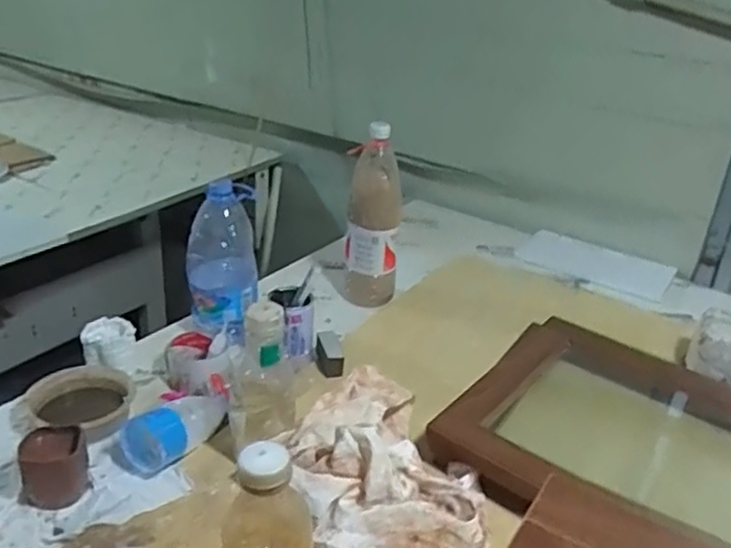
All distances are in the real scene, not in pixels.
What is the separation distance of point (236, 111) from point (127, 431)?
1.407 m

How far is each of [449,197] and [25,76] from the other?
62.67 inches

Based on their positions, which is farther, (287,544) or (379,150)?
(379,150)

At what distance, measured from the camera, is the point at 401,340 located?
1056mm

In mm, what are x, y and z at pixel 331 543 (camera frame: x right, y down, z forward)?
(-34, 270, 679)

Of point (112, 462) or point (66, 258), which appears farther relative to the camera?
point (66, 258)

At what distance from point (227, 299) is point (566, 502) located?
0.683m

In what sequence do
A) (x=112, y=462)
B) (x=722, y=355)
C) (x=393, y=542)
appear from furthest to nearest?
(x=722, y=355) → (x=112, y=462) → (x=393, y=542)

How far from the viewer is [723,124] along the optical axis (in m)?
2.020

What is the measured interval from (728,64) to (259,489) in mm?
1858

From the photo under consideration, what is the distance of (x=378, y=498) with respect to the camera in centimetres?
71.2

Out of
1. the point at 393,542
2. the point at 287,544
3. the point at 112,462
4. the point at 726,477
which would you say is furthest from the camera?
the point at 726,477

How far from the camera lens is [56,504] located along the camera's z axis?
0.733 metres

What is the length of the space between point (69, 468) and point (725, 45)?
74.26 inches

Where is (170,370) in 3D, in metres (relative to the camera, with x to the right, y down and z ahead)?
(-0.270, 0.135, 0.942)

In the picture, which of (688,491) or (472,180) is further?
(472,180)

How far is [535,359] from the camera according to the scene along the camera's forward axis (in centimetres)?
91.9

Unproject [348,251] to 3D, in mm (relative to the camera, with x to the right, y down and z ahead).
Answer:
(-30, -39, 1191)

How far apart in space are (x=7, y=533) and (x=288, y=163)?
50.65 inches

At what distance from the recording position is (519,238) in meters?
1.544

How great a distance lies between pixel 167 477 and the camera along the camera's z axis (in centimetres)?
76.6

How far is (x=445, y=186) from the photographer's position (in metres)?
1.770

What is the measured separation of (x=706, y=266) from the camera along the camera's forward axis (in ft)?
4.337
